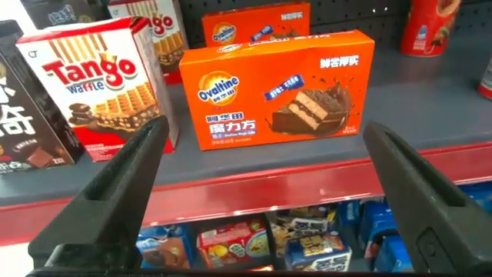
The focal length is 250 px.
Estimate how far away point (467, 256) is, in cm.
6.5
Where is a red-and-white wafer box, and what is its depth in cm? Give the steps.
Location: (96, 85)
Edge pixels: (56, 103), (161, 76)
Apparent size = sqrt((161 - 56)^2 + (103 - 76)^2) = 108 px
Actual size ≈ 10.1 cm
Depth = focal length * actual size / apparent size = 250 * 10.1 / 108 = 23.4 cm
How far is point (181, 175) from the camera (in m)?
0.251
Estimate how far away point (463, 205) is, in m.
0.078
